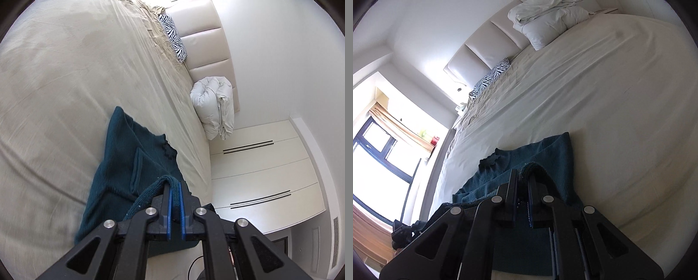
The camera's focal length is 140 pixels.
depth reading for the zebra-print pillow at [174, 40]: 43.9 inches
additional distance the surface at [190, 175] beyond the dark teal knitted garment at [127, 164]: 16.8 inches
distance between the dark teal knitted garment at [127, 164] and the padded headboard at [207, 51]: 67.2 inches
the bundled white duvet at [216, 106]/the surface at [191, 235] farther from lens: the bundled white duvet at [216, 106]
